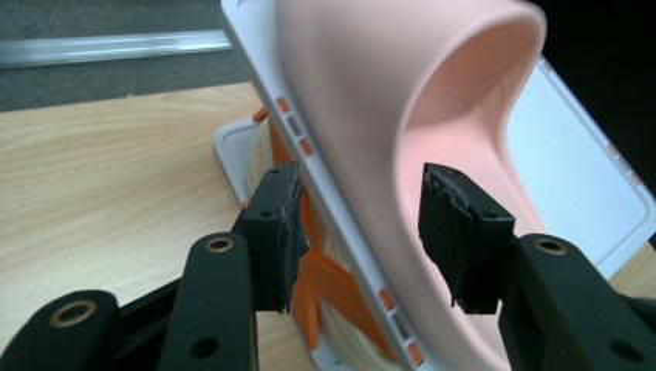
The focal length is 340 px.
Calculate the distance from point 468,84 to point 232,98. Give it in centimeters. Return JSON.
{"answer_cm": 26.0}
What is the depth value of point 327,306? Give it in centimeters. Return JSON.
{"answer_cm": 26.4}
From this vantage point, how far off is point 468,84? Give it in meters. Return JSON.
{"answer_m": 0.192}
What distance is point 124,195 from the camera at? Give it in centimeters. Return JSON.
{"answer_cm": 29.6}
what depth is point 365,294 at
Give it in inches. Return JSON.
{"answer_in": 6.3}
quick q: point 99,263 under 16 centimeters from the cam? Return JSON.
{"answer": false}
